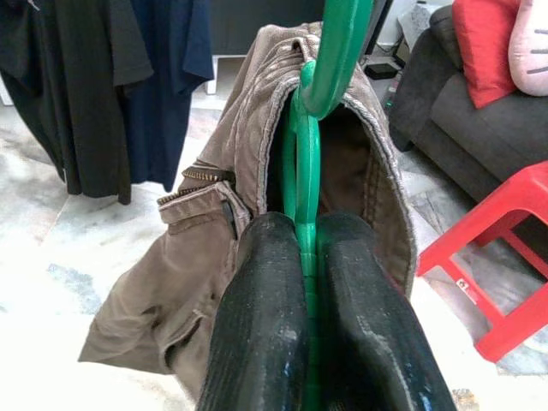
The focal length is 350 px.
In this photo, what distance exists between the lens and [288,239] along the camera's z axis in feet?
0.25

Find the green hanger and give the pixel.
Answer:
(330, 52)

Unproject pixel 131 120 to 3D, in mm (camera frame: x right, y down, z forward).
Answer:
(-307, -178, 722)

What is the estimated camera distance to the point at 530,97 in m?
1.07

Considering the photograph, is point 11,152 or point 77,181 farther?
point 11,152

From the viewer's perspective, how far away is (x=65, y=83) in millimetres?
651

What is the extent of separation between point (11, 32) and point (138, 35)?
0.911ft

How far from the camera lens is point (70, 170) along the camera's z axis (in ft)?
2.62

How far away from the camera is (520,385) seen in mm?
884

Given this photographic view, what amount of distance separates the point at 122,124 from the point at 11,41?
0.769 feet

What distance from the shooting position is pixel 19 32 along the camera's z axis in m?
0.62

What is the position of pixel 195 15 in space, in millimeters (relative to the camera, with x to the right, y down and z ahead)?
(-135, -312, 564)

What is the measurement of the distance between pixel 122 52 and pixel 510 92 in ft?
3.81

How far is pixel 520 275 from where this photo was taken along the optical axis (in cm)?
117.4

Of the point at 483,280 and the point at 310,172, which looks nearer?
the point at 310,172

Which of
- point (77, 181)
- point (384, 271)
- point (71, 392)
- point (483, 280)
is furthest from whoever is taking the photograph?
point (483, 280)

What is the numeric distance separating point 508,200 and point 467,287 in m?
0.28

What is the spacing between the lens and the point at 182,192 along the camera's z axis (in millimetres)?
170
